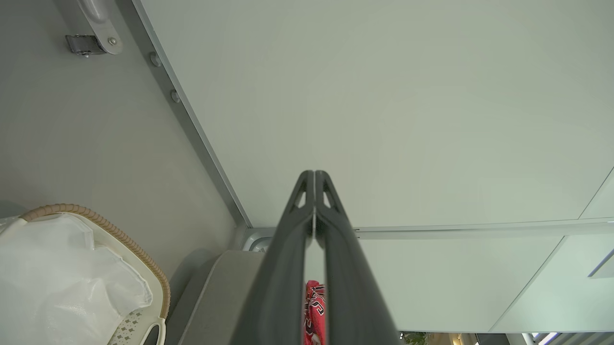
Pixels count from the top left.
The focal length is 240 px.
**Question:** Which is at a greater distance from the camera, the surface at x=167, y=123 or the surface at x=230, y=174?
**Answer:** Farther: the surface at x=230, y=174

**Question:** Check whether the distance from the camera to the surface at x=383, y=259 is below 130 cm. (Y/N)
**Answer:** Y

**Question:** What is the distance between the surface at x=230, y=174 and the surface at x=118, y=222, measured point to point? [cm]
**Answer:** I get 33.2 cm.

